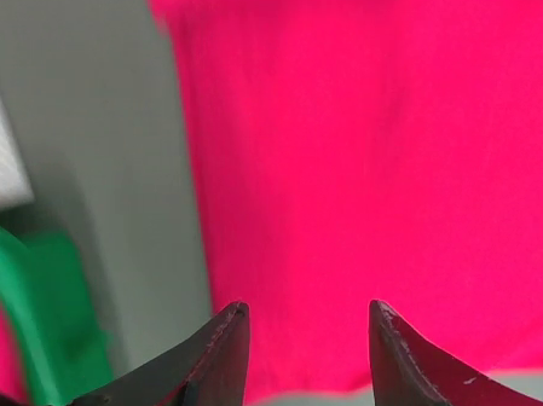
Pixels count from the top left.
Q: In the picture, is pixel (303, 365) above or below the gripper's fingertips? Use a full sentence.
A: In the picture, pixel (303, 365) is below the gripper's fingertips.
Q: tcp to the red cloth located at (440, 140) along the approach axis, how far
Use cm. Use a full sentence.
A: The forward distance from the fingertips along the tool axis to the red cloth located at (440, 140) is 7.6 centimetres.
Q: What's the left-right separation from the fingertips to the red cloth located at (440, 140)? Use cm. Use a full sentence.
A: Centering the tool tip on the red cloth located at (440, 140) calls for a sideways translation of 5.4 centimetres to the right.
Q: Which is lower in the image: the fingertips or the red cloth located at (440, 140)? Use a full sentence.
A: In the image, the fingertips appear lower than the red cloth located at (440, 140).
